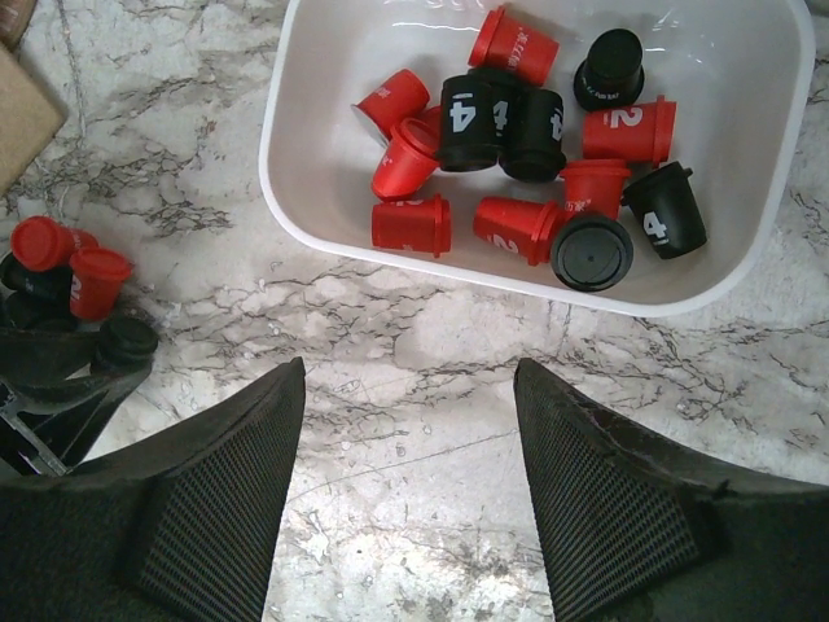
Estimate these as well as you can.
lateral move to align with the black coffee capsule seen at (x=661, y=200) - 12.8 cm right
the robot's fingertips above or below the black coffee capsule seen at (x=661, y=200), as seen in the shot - below
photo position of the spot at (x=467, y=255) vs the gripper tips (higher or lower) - higher
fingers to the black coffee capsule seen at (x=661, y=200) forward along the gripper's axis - 12.5 cm
